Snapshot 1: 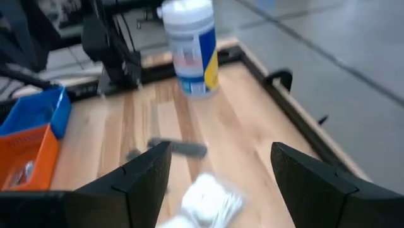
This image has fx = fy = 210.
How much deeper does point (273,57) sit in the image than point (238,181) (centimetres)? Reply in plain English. The distance from the camera to point (273,57) exceeds that to point (238,181) by 185.6 centimeters.
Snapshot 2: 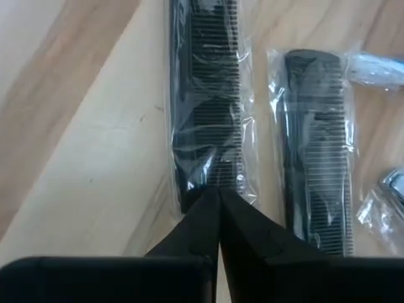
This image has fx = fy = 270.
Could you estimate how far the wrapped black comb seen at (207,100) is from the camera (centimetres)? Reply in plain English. The depth at the wrapped black comb seen at (207,100) is 10.1 centimeters.
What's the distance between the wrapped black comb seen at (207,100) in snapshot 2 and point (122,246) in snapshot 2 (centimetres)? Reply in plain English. Going straight from the wrapped black comb seen at (207,100) in snapshot 2 to point (122,246) in snapshot 2 covers 6.2 centimeters.
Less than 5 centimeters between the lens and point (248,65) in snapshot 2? No
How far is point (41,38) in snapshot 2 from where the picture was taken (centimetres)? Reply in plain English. Looking through the camera, point (41,38) in snapshot 2 is about 9.8 centimeters away.
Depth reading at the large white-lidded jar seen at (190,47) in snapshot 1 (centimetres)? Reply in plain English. From where the picture was taken, the large white-lidded jar seen at (190,47) in snapshot 1 is about 42.4 centimeters away.
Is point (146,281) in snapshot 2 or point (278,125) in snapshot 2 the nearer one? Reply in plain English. Of point (278,125) in snapshot 2 and point (146,281) in snapshot 2, the one nearer the lens is point (146,281) in snapshot 2.
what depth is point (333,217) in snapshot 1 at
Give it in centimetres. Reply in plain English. The depth at point (333,217) in snapshot 1 is 6.2 centimeters.
